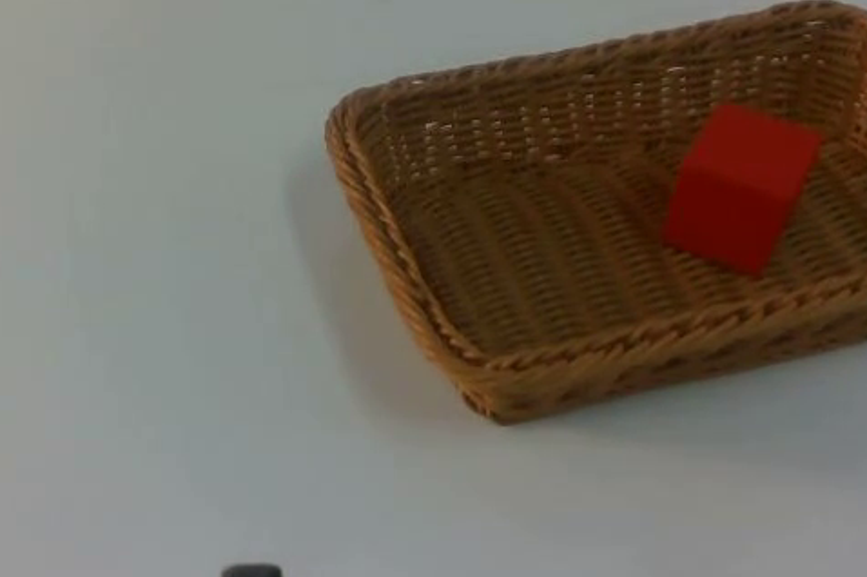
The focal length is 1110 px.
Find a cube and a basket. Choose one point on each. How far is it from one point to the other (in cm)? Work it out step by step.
Cube: pixel (748, 164), depth: about 48.8 cm
Basket: pixel (510, 182), depth: about 56.8 cm
Difference in the image plane: about 8.9 cm
Depth difference = 56.8 - 48.8 = 8.0 cm
Distance = sqrt(difference in the image plane^2 + depth difference^2) = sqrt(8.9^2 + 8.0^2) = 12.0 cm
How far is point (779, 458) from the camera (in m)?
0.47
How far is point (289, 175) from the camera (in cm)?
59.1
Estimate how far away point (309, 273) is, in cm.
54.2
